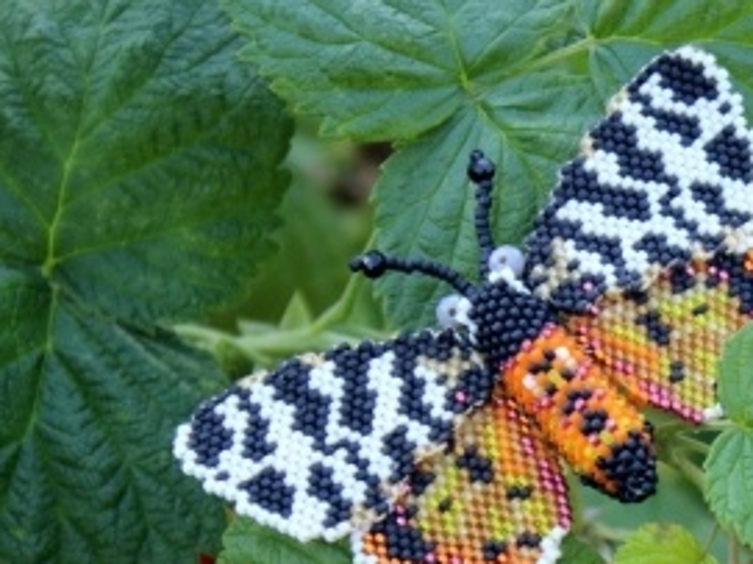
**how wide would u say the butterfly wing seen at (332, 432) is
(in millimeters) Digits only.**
22

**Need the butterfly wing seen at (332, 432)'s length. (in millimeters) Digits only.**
38

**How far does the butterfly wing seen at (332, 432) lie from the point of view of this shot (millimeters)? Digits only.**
441

